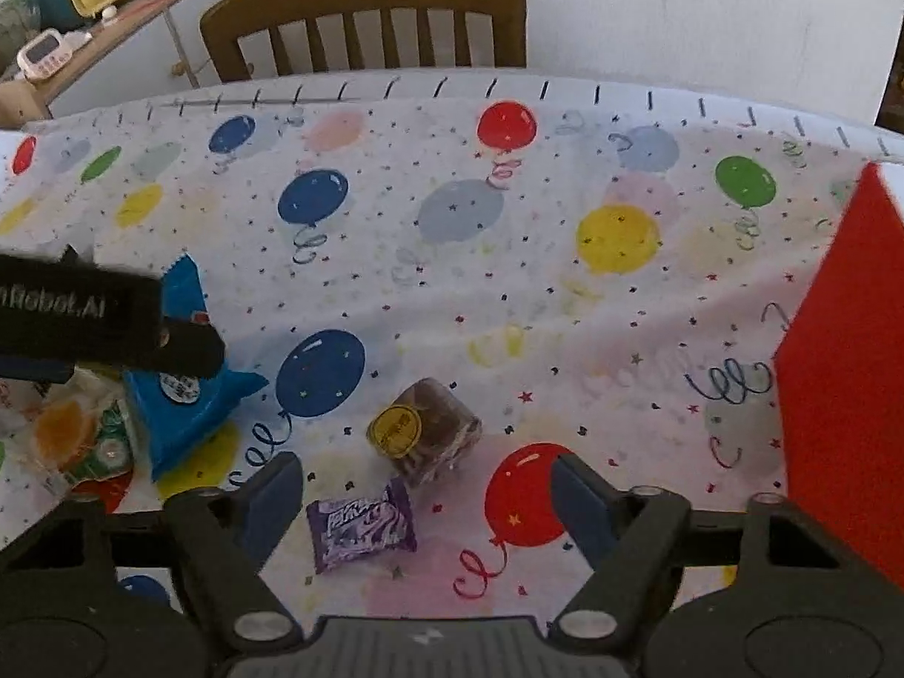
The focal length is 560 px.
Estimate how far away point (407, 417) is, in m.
0.193
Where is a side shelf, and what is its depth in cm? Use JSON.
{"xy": [131, 24], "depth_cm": 65.6}
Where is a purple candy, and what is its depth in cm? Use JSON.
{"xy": [362, 526], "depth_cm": 18.7}
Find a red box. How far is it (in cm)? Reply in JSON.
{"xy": [877, 415], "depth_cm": 11.6}
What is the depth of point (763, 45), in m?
0.794
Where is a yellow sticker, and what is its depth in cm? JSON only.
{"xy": [399, 430], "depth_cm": 19.1}
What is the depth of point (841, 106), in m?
0.821
